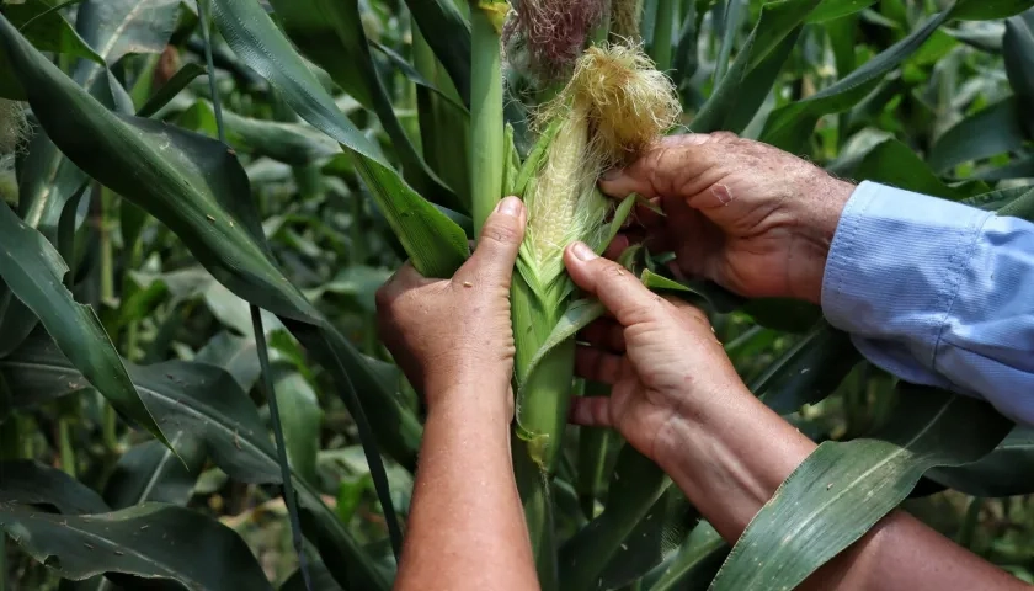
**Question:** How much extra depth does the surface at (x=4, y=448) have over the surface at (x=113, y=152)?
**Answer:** around 290 millimetres

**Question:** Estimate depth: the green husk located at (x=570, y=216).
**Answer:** around 977 millimetres

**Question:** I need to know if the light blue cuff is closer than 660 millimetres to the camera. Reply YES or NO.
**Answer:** NO

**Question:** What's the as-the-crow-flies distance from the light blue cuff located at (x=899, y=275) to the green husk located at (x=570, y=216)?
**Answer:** around 231 millimetres

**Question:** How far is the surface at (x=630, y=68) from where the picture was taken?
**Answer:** around 957 millimetres

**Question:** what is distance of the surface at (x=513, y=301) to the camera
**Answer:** around 939 millimetres

